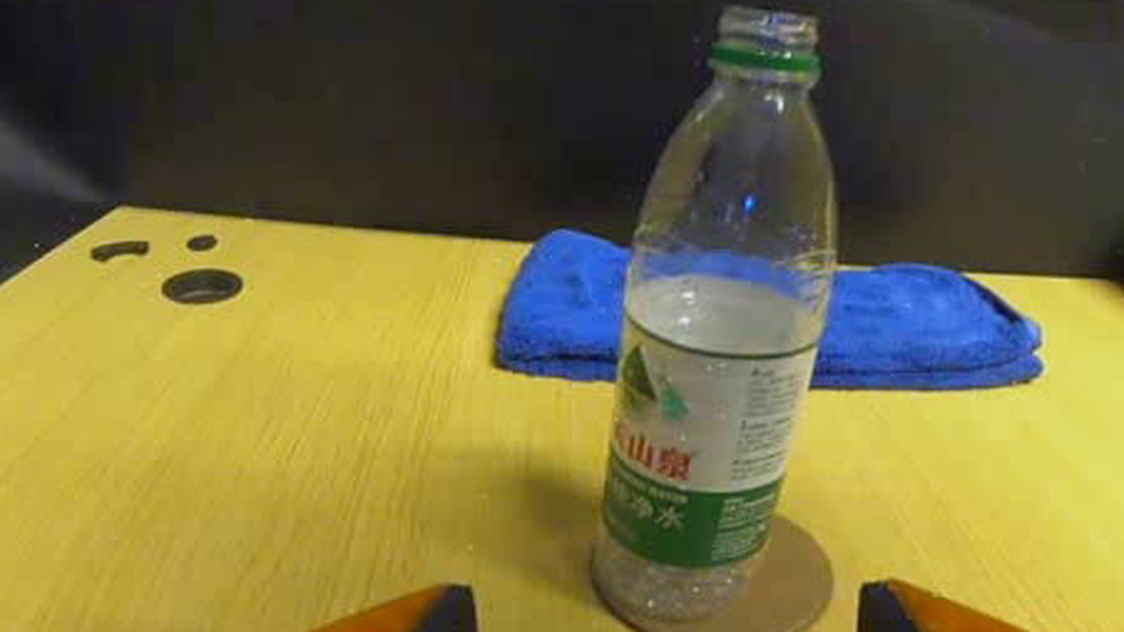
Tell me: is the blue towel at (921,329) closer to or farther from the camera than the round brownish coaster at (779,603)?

farther

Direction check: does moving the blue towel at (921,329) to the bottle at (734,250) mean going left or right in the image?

left

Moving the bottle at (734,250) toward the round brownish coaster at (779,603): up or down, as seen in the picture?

down

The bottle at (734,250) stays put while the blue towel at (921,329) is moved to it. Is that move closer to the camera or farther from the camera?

closer

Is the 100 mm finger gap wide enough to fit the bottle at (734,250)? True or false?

true

